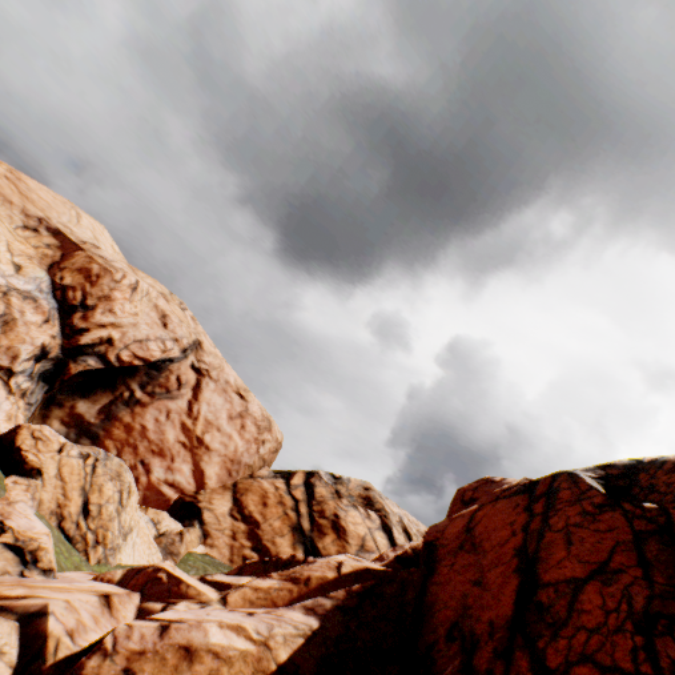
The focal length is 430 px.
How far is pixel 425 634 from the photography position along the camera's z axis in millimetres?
13528

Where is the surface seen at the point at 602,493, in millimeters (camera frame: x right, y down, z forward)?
(8388, 4988, 13512)

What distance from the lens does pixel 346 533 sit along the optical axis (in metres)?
37.8

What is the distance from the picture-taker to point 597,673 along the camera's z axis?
9146mm

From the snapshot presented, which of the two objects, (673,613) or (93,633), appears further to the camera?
(93,633)

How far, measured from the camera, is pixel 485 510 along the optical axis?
1649 cm

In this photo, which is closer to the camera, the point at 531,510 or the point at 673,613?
the point at 673,613

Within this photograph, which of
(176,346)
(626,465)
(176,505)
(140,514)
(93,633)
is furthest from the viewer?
(176,346)

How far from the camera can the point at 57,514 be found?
859 inches

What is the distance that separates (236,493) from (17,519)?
23238 millimetres

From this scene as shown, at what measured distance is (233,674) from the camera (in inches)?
405

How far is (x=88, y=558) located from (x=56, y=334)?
17.7 m

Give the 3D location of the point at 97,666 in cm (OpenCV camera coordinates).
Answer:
(-557, 765, 951)

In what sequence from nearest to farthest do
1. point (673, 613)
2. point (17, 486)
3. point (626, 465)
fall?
point (673, 613) → point (626, 465) → point (17, 486)

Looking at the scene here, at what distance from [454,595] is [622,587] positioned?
5386 mm

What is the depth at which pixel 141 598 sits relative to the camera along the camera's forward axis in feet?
53.5

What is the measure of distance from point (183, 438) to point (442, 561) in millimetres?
29382

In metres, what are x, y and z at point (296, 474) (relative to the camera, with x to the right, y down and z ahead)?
(-4.36, 14.42, 43.81)

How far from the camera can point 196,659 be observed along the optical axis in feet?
33.4

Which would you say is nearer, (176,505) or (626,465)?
(626,465)

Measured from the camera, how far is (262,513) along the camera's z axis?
124 feet

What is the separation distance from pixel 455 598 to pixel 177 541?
77.6ft

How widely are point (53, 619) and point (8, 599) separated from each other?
75.4 inches
